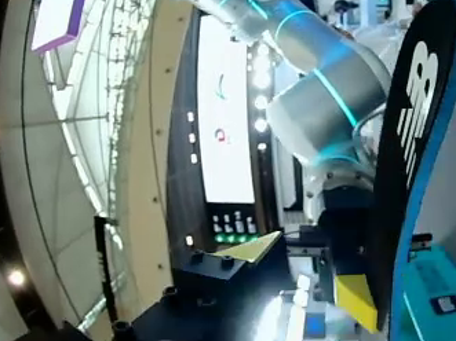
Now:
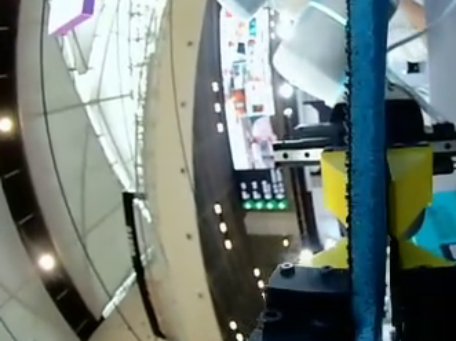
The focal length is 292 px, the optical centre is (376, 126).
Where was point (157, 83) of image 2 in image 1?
[134, 107]
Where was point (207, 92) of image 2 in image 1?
[182, 122]
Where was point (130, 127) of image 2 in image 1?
[104, 150]
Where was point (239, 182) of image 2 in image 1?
[211, 215]
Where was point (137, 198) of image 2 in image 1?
[108, 224]
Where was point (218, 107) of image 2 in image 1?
[193, 138]
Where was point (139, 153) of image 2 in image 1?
[113, 178]
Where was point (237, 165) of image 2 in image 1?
[210, 198]
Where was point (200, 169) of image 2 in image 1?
[173, 200]
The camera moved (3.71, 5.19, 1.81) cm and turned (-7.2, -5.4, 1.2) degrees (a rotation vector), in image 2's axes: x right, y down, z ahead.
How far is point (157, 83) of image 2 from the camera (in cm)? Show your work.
Same point in image 1: (134, 107)
Lens distortion: too large to triangulate
Depth ≈ 467.9 cm
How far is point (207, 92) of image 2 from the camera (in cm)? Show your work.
Same point in image 1: (182, 122)
Lens distortion: too large to triangulate
Depth ≈ 587.0 cm
